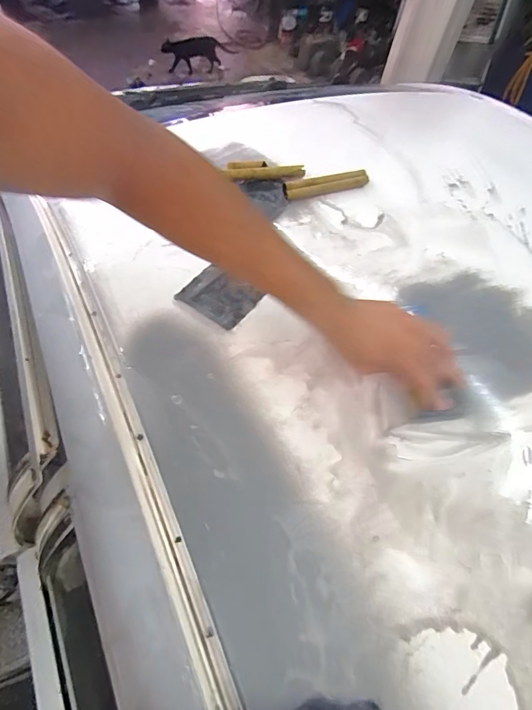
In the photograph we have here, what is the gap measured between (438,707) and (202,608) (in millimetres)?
206

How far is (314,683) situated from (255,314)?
1.207ft

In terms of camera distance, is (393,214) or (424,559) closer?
(424,559)

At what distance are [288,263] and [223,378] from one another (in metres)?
0.15

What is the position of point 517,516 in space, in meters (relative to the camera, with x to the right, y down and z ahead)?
(0.246, 0.158, 0.385)

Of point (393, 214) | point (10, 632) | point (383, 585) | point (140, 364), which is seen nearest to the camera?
point (383, 585)

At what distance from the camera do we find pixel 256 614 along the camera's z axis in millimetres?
347

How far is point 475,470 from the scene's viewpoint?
1.331ft

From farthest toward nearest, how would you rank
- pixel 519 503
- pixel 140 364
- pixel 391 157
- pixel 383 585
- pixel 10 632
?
pixel 10 632 → pixel 391 157 → pixel 140 364 → pixel 519 503 → pixel 383 585

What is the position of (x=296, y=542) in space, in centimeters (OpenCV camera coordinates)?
(2.9, 17.7, 37.2)

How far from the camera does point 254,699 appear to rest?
0.32m

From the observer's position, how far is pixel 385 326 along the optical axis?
395 millimetres

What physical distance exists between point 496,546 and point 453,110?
87.6 cm

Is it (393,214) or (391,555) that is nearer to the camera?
(391,555)

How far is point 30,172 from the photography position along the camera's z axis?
0.27 m

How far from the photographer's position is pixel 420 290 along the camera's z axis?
20.63 inches

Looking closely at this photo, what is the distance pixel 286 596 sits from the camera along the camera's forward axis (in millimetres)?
352

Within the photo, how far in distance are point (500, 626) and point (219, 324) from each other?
15.87 inches

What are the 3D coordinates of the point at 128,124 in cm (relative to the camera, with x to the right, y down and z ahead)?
(-9.8, -16.5, 28.1)

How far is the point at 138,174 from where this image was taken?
305mm

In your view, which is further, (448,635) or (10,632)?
(10,632)

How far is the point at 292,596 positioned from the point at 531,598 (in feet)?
0.69

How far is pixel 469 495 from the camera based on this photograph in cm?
39.4
